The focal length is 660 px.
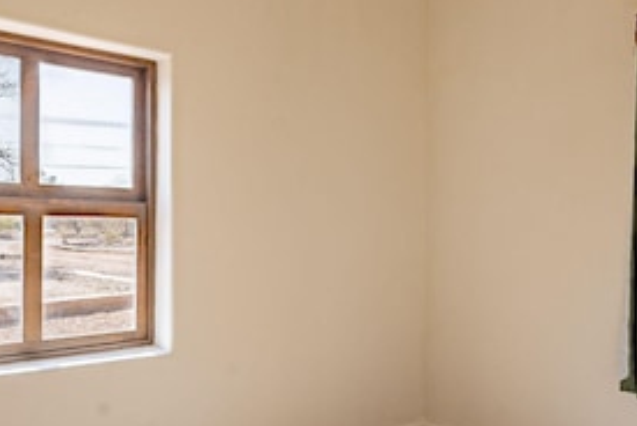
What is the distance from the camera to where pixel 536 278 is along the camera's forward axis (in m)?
3.18

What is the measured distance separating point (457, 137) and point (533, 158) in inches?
21.3

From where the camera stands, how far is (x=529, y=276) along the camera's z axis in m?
3.21

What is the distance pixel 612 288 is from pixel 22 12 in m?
2.59

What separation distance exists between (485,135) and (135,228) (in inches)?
70.2

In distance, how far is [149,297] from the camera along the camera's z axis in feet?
9.64

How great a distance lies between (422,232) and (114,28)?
1.93 m

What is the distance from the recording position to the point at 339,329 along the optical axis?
3.43 metres

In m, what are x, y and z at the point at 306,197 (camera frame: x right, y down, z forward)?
(-0.03, -0.07, 3.30)

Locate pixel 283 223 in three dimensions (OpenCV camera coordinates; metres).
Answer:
(-0.14, 0.05, 3.21)

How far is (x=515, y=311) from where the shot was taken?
3287 mm

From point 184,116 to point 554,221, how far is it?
69.1 inches

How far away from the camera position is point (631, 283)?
2.68 meters

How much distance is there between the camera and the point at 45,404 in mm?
2571

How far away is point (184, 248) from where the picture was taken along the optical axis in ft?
9.51

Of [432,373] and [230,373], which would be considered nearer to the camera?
[230,373]

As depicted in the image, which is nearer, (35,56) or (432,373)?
(35,56)

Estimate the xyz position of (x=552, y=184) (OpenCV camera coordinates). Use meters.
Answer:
(1.15, -0.14, 3.10)

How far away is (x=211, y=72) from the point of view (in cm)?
298

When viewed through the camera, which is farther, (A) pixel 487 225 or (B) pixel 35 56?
(A) pixel 487 225

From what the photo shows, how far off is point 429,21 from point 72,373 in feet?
8.49
